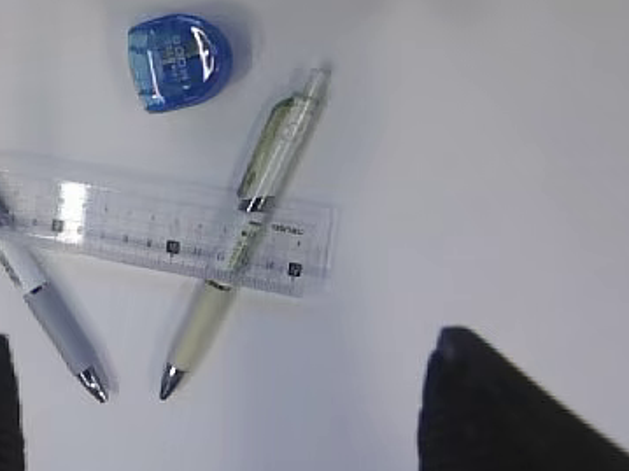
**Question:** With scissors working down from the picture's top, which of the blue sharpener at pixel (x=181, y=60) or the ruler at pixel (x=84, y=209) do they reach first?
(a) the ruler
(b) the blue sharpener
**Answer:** b

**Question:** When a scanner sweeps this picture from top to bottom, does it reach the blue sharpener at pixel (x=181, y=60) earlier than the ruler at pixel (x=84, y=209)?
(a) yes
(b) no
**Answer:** a

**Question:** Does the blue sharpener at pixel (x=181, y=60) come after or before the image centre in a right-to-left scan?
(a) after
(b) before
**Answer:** a

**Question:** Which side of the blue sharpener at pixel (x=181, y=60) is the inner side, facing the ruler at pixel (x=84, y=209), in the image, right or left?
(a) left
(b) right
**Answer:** a

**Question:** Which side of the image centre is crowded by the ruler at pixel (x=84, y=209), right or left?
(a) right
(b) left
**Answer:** b

